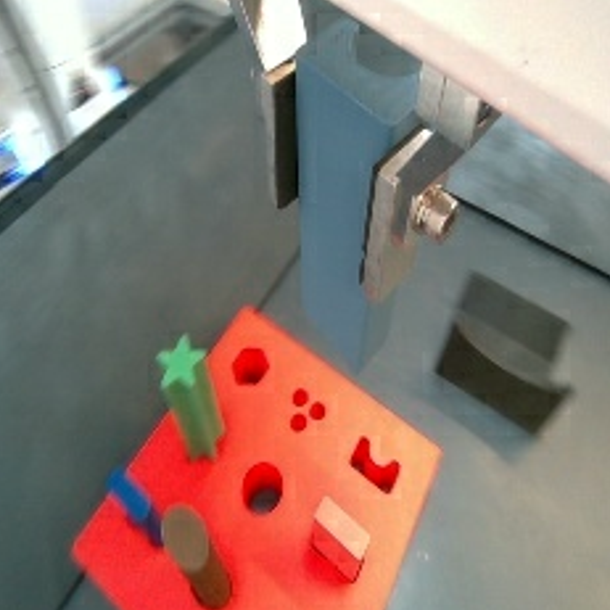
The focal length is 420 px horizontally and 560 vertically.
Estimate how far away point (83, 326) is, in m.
0.38
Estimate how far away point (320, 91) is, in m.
0.13
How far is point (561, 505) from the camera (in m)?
0.41
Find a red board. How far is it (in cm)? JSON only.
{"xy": [289, 413], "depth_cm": 39.5}
